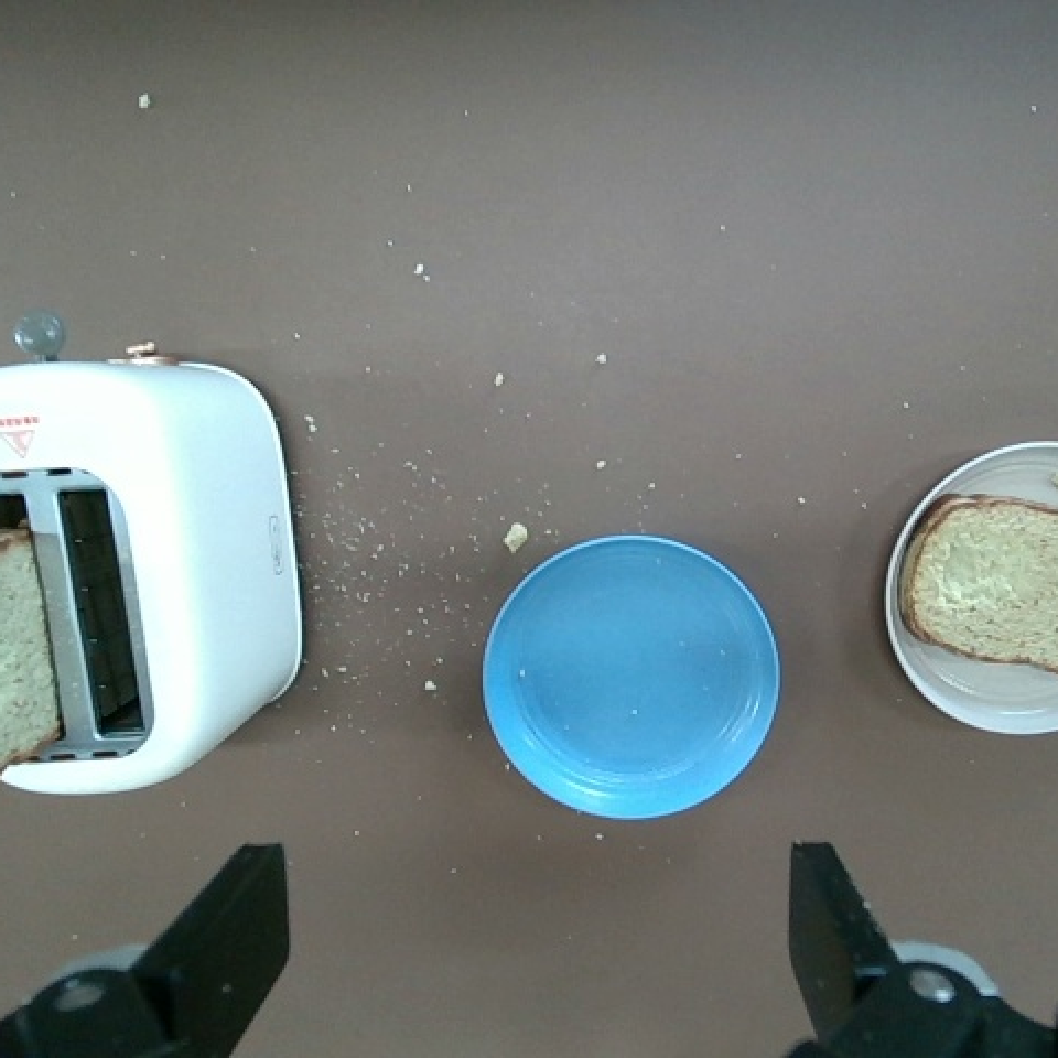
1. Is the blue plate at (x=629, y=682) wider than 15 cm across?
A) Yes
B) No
A
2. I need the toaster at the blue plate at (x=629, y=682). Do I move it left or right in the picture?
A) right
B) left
A
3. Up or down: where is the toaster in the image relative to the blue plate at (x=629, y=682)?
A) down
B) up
B
